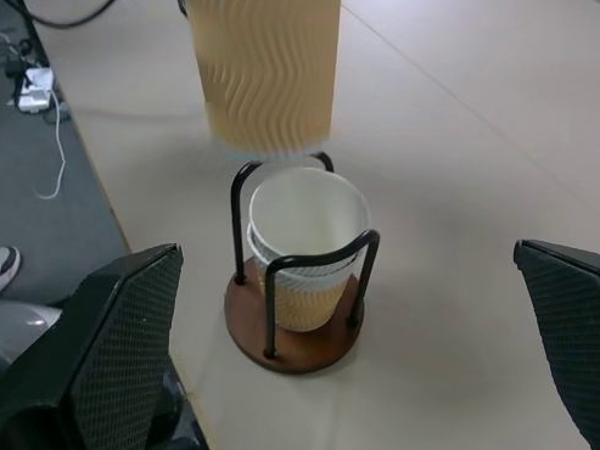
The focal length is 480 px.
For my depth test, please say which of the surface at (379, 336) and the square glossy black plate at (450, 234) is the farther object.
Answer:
not in this picture
For this image, determine the depth of the surface at (279, 352). In inches, please.
Answer:
13.3
farther from camera: the pale tan worktop at (484, 128) than the surface at (369, 388)?
Answer:
yes
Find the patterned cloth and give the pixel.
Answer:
not in the image
How far away from the viewer does the surface at (273, 449) sit in inches?
Answer:
12.2
